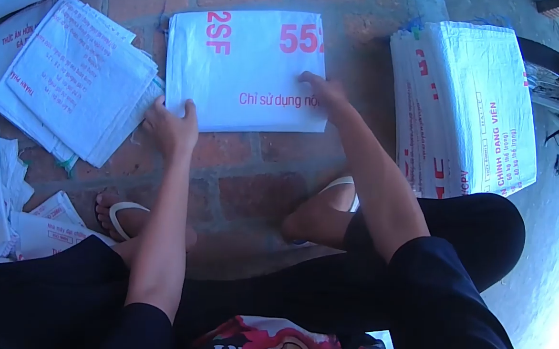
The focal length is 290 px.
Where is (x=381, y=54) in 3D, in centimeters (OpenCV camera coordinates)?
(26.3, -29.5, 65.9)

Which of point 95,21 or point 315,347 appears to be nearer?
point 315,347

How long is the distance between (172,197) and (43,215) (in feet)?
1.475

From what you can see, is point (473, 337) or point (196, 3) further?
point (196, 3)

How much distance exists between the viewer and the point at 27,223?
1.750 feet

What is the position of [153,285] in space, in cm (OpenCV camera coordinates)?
(-16.4, 15.0, 34.5)

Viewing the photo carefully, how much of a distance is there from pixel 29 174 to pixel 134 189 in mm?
327

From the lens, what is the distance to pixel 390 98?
678 mm

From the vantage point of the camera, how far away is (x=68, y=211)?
570mm

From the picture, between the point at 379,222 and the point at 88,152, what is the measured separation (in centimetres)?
61.1

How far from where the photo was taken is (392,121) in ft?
2.268

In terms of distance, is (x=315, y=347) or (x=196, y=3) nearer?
(x=315, y=347)

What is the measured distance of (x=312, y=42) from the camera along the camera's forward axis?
0.588 m

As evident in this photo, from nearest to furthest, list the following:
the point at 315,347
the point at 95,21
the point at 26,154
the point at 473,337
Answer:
1. the point at 473,337
2. the point at 315,347
3. the point at 95,21
4. the point at 26,154

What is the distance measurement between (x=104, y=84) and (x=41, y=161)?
0.908ft

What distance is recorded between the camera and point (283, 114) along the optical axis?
0.605 meters

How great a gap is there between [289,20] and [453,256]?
0.551m

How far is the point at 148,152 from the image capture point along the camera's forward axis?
0.601 metres

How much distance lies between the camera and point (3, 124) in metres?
0.515

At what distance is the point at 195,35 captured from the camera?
1.816 ft

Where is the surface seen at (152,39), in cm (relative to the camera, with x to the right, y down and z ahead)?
(-28.1, -31.1, 56.9)

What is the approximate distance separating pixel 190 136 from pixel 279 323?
35.1 centimetres

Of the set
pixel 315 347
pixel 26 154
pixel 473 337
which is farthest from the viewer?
pixel 26 154
